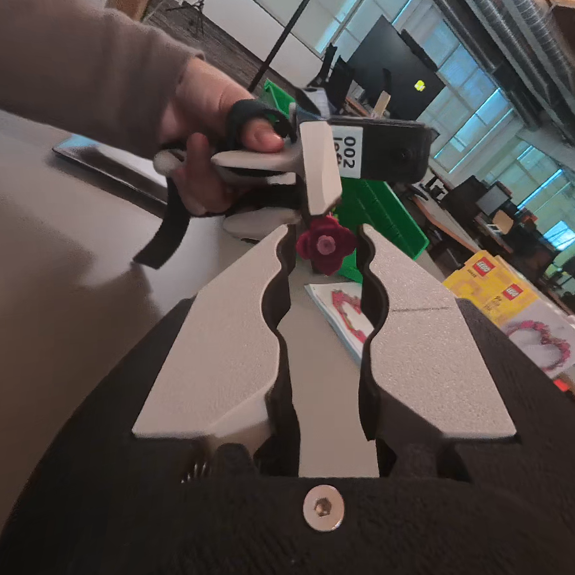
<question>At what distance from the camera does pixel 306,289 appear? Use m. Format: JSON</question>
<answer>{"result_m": 0.386}</answer>
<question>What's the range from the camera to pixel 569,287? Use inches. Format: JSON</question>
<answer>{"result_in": 170.8}</answer>
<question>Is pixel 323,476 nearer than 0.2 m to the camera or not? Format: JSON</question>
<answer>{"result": false}</answer>
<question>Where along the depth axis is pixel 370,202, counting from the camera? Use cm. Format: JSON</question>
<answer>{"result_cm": 55.0}</answer>
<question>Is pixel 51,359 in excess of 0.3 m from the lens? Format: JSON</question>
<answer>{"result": false}</answer>
